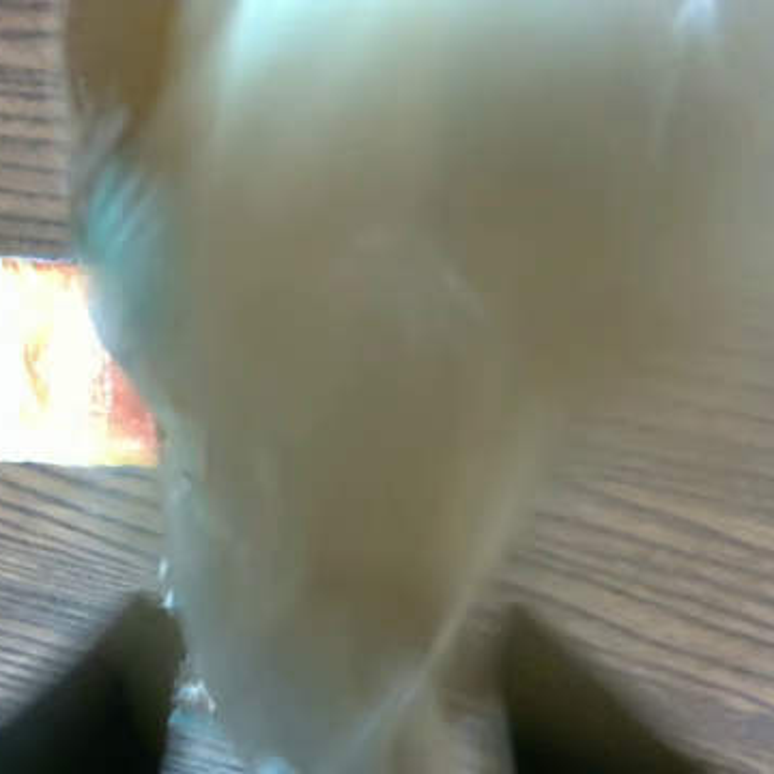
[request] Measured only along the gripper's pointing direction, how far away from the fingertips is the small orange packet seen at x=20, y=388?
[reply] 8.7 centimetres
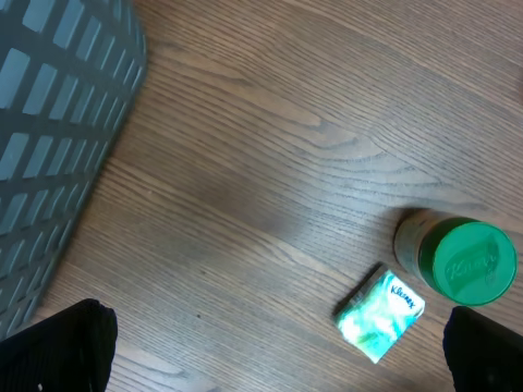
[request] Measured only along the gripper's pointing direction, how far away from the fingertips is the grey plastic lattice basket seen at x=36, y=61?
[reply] 10.1 centimetres
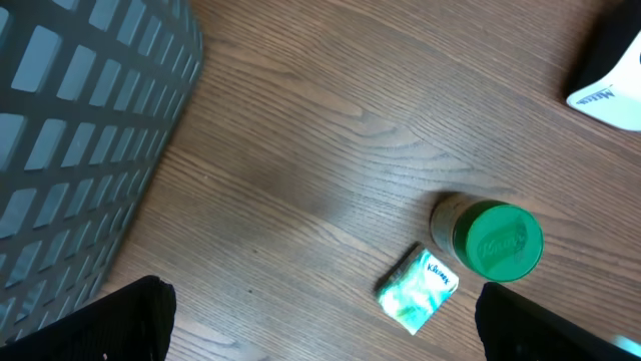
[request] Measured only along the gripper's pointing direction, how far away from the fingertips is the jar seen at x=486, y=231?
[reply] 14.8 centimetres
